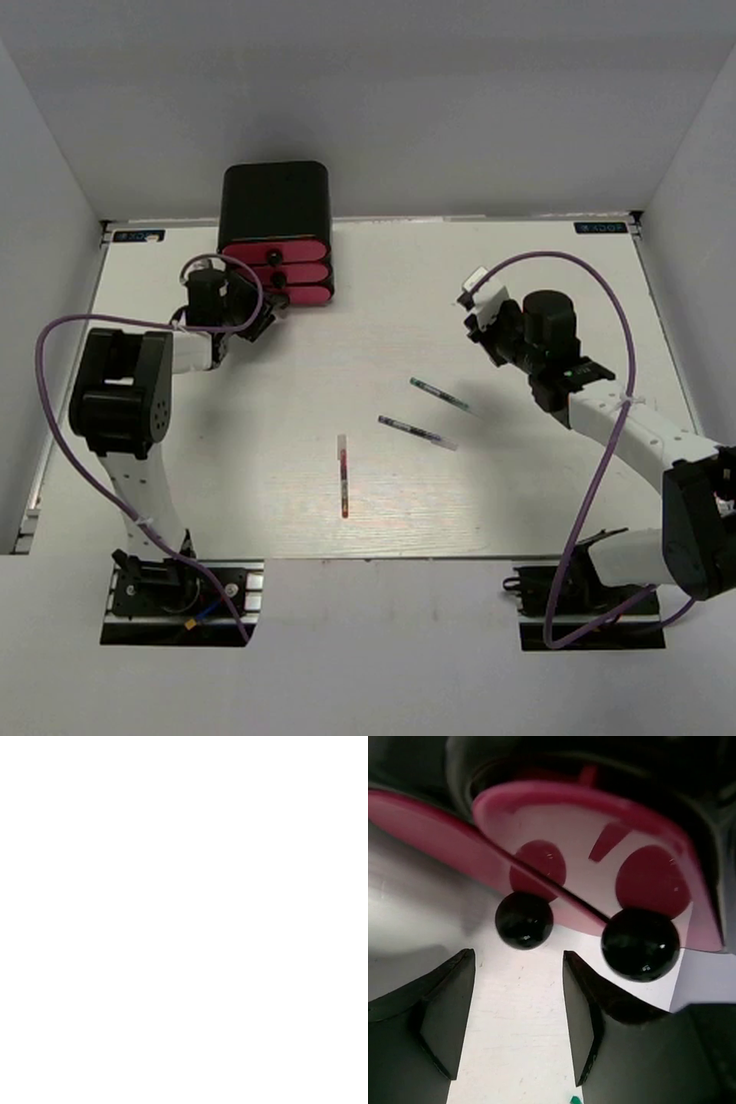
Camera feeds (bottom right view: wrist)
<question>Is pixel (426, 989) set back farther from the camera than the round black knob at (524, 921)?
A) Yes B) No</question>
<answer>B) No</answer>
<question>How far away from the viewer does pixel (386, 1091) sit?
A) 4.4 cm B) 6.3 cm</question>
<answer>B) 6.3 cm</answer>
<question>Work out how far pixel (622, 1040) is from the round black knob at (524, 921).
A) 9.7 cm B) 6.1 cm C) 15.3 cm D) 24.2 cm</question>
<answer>A) 9.7 cm</answer>
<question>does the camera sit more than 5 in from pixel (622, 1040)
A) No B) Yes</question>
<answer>A) No</answer>
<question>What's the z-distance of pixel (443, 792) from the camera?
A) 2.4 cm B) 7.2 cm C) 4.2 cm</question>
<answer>B) 7.2 cm</answer>
